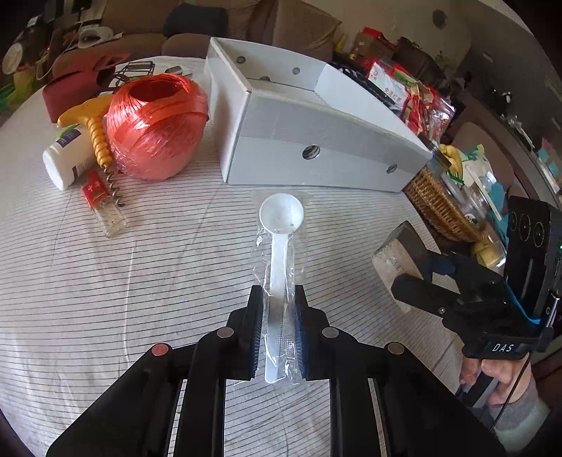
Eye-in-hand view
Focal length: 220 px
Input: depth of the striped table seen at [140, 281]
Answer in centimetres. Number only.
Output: 13.1
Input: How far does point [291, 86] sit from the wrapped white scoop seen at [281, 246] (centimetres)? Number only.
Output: 54.3
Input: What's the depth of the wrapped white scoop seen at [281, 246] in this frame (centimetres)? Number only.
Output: 12.8
